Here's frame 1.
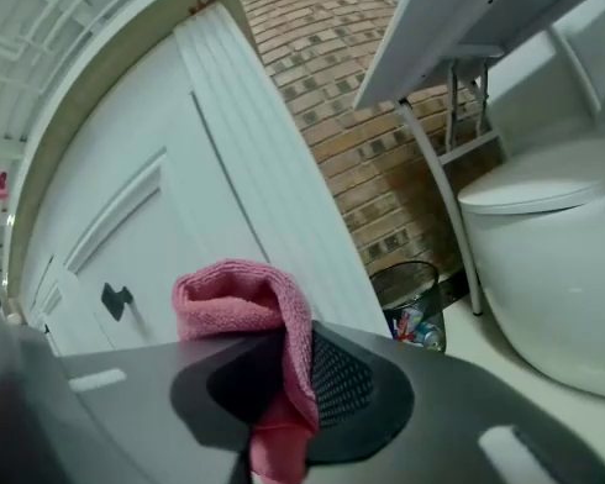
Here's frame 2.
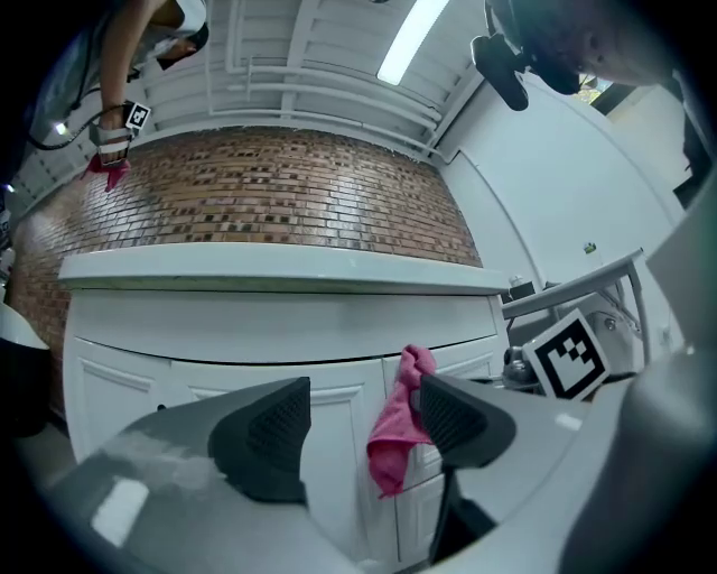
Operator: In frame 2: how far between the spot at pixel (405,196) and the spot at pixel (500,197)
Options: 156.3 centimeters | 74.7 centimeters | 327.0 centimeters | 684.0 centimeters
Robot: 74.7 centimeters
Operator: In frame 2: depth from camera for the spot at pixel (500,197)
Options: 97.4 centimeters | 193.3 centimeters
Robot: 97.4 centimeters
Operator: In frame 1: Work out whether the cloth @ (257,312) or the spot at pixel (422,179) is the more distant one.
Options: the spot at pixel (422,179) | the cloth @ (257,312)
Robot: the spot at pixel (422,179)
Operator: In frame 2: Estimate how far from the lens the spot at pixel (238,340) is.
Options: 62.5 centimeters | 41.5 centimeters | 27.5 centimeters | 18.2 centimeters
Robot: 18.2 centimeters
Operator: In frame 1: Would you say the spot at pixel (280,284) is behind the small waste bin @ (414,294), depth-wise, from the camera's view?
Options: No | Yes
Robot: No
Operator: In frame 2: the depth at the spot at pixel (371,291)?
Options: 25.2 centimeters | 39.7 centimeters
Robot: 25.2 centimeters
